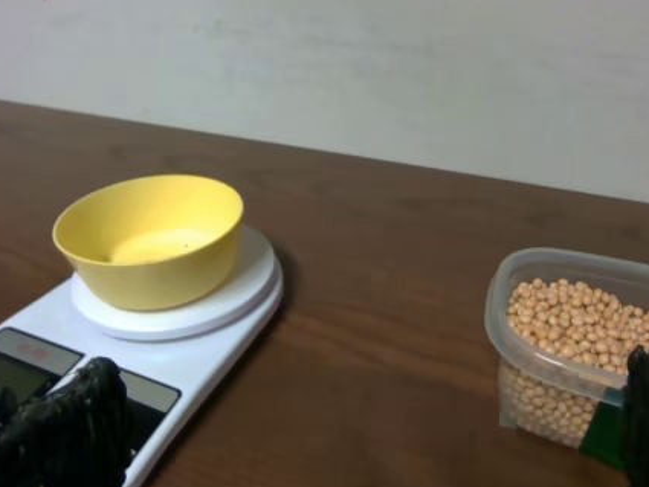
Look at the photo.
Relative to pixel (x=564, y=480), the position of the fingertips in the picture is higher.
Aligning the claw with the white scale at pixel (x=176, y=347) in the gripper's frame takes 12 cm to the left and 12 cm down.
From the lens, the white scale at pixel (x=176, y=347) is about 31 cm away.
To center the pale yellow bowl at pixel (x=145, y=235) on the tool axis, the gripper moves 17 cm to the left and 8 cm down.
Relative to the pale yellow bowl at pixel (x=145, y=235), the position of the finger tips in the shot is lower.
